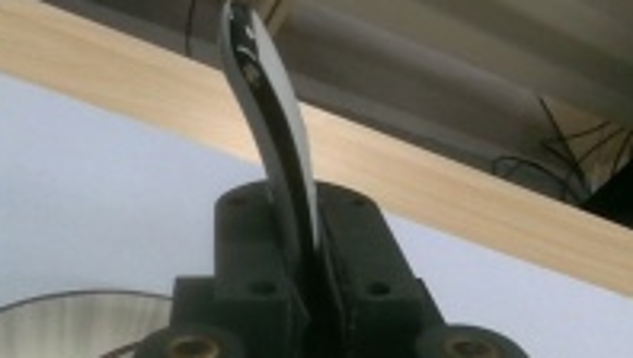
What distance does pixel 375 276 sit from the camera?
0.082 m

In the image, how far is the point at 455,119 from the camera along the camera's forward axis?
2.050m

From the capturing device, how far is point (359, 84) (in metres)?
1.895

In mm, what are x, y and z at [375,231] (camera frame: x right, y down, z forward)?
(7, 7, 93)

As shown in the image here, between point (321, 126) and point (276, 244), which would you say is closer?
point (276, 244)

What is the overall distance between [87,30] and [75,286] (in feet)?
0.624

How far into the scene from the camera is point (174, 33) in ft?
5.066

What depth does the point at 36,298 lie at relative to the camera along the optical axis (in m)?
0.193

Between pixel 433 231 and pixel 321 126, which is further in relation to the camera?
pixel 321 126

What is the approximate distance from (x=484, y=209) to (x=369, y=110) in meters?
1.396

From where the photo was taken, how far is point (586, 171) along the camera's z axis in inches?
87.88

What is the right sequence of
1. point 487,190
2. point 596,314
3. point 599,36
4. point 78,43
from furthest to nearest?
1. point 599,36
2. point 487,190
3. point 596,314
4. point 78,43

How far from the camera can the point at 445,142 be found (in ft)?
6.352

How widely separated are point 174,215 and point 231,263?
0.207m

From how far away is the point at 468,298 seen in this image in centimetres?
35.3

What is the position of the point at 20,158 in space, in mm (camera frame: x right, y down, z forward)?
(-118, -8, 263)

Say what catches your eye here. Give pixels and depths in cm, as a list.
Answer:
- sheet (27, 190): 25.5 cm
- spoon (273, 129): 8.8 cm
